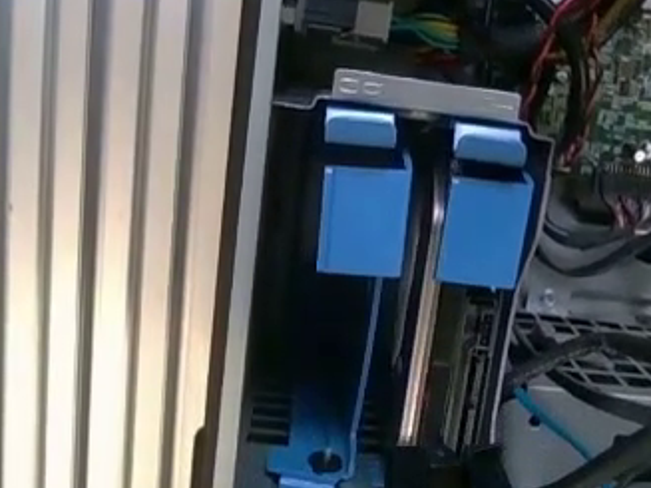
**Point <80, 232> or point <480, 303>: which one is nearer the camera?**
Point <480, 303>.

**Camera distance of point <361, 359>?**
24.0 cm.

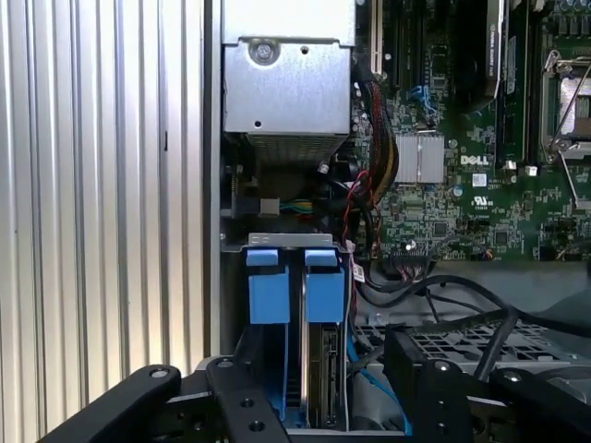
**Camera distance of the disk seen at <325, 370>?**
20.0 cm.

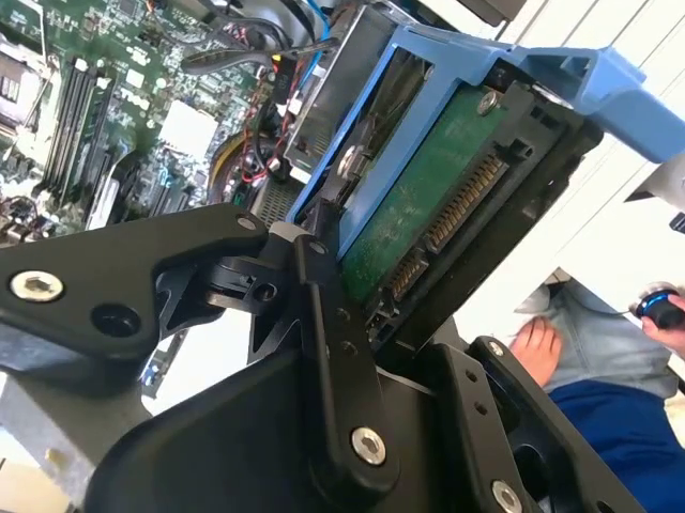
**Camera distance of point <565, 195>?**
47.1 cm.

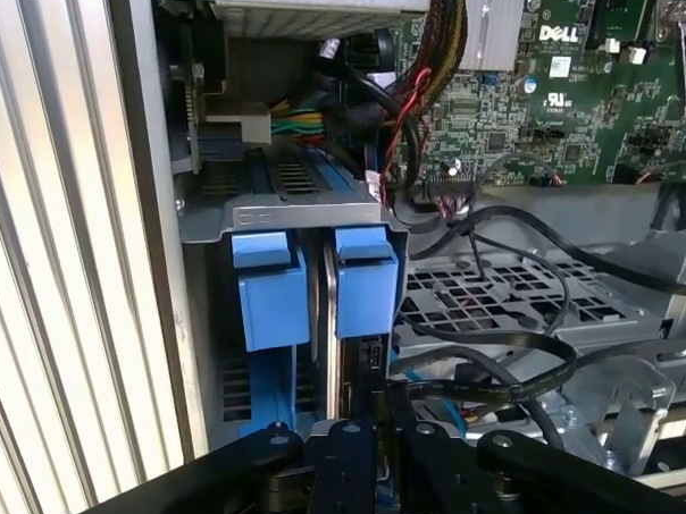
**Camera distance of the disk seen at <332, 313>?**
15.1 cm.

